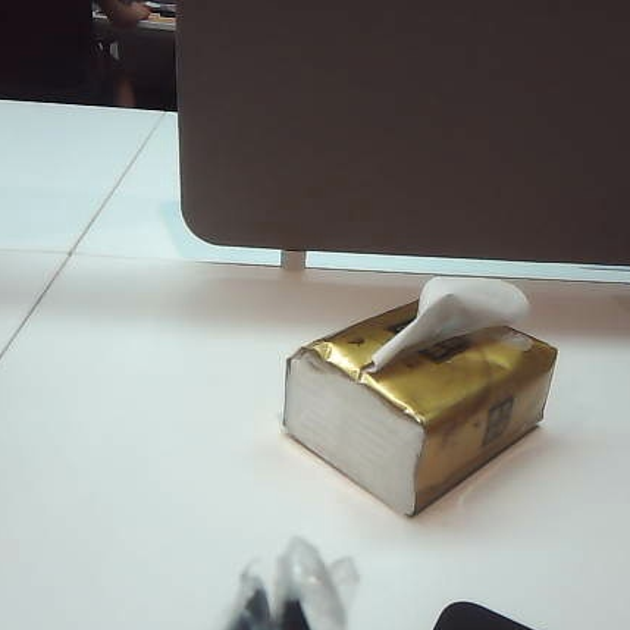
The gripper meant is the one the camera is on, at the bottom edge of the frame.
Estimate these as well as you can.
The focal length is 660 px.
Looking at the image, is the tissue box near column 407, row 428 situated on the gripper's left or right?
Right.

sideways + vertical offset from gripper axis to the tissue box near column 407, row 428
It's 0.041 meters to the right and 0.109 meters down in the gripper's frame.

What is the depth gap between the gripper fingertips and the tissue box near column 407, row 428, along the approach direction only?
About 0.201 meters along the axis.

